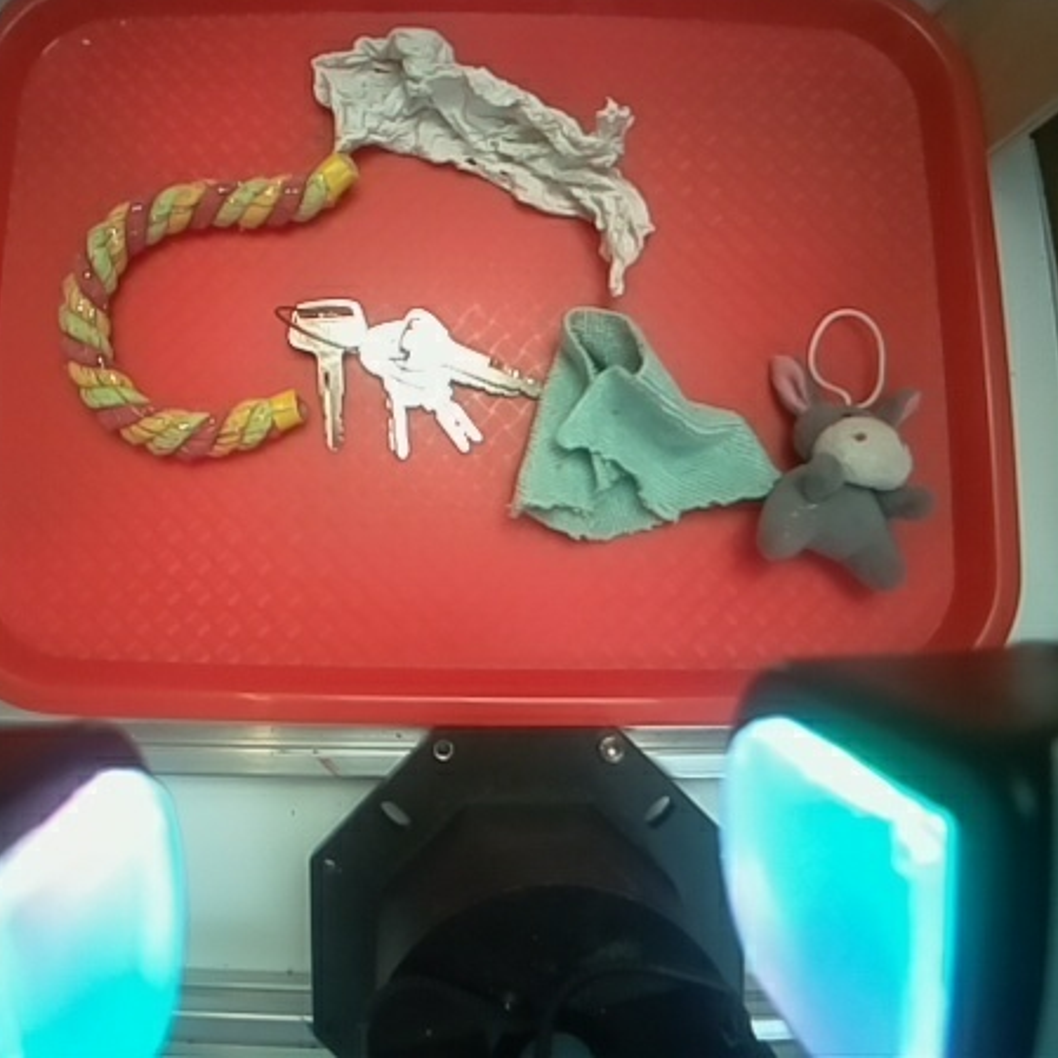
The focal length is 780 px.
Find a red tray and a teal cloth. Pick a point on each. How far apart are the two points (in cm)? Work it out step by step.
Red tray: at (467, 632), depth ≈ 28.9 cm
Teal cloth: at (635, 434), depth ≈ 27.6 cm
Difference in the image plane ≈ 9.3 cm
Depth difference = 28.9 - 27.6 = 1.3 cm
Total distance = √(difference in the image plane² + depth difference²) = √(9.3² + 1.3²) = 9.4 cm
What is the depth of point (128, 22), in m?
0.312
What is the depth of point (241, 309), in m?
0.300
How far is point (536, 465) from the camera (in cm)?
27.6
